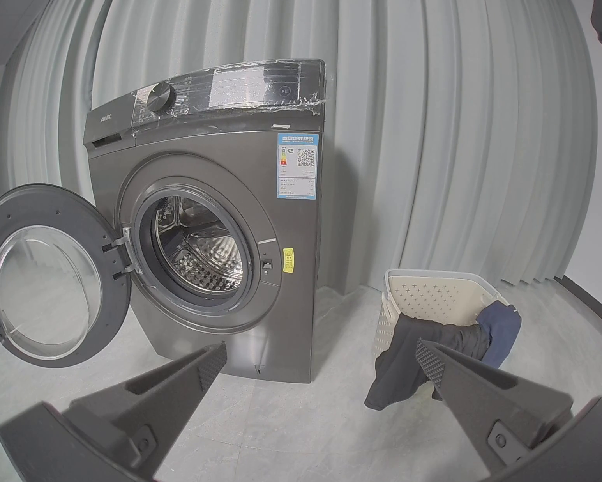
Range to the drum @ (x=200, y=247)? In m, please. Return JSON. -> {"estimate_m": 0.747}
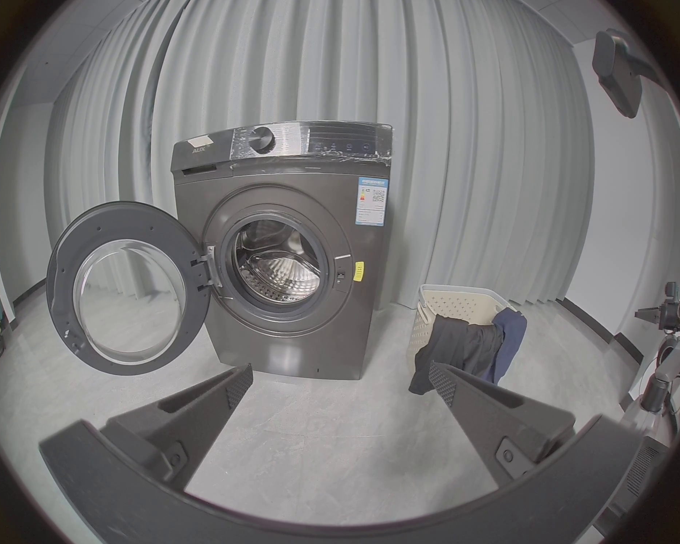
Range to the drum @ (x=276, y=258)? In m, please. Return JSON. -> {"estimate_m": 0.807}
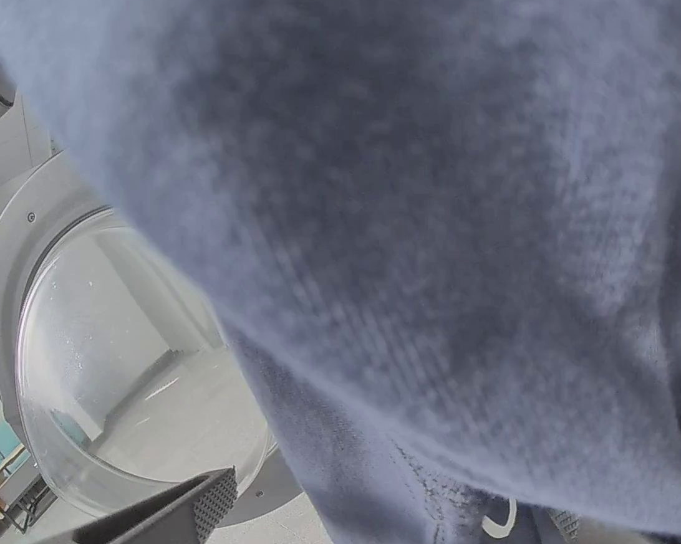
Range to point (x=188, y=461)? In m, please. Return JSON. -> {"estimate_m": 0.307}
